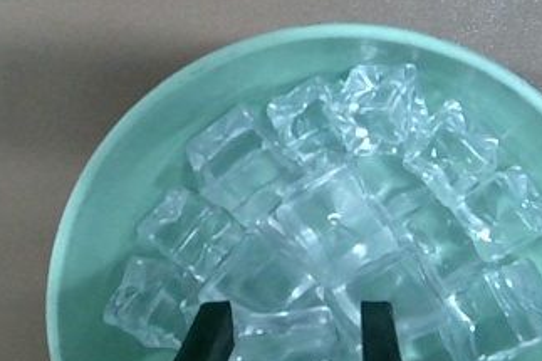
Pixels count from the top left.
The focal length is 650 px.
0.01 m of clearance, enough for the ice at pixel (504,212)? Reply YES or NO.
=> NO
What's the depth of the ice at pixel (504,212) in this frame?
=> Roughly 0.164 m
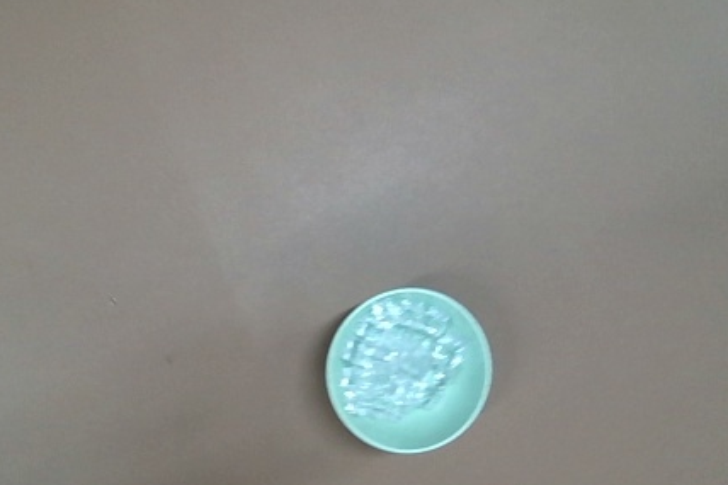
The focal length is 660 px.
0.07 m of clearance, enough for the green bowl? Reply YES or NO.
=> NO
What's the depth of the green bowl in this frame?
=> Roughly 0.555 m
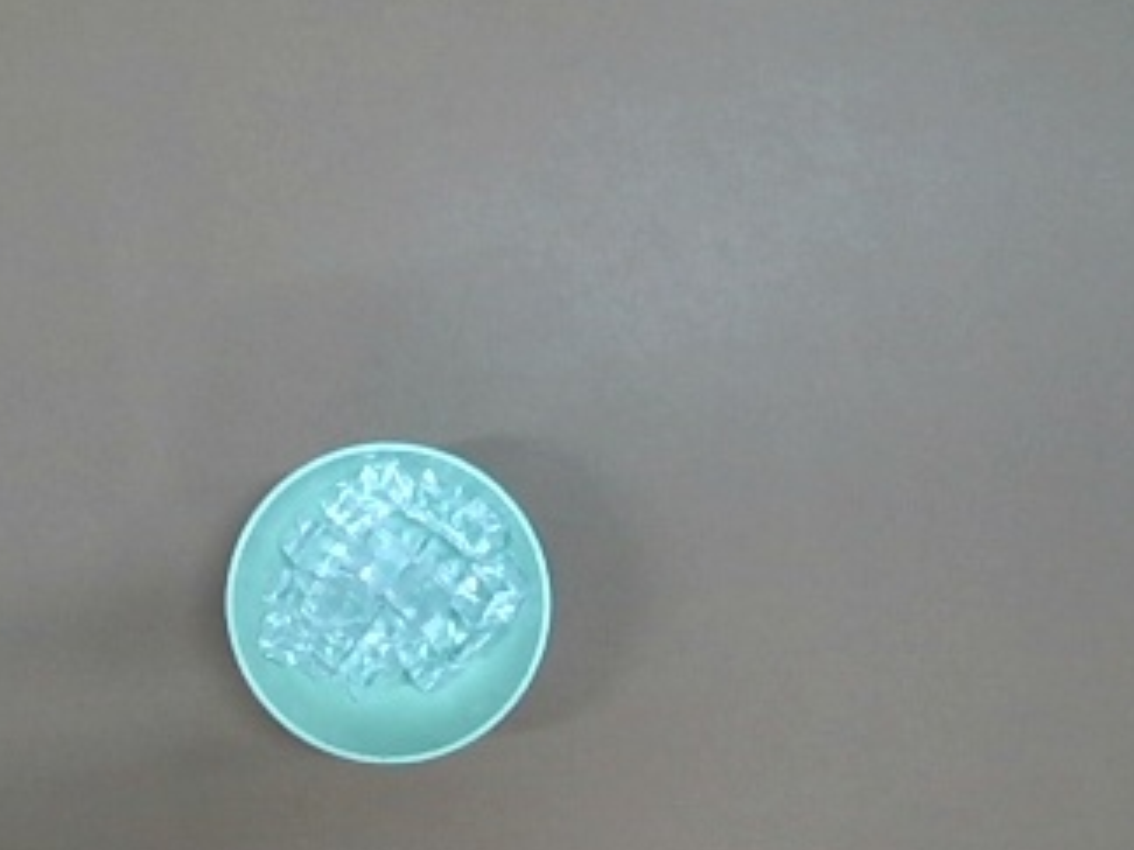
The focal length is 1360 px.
What's the depth of the green bowl in this frame?
=> Roughly 0.584 m
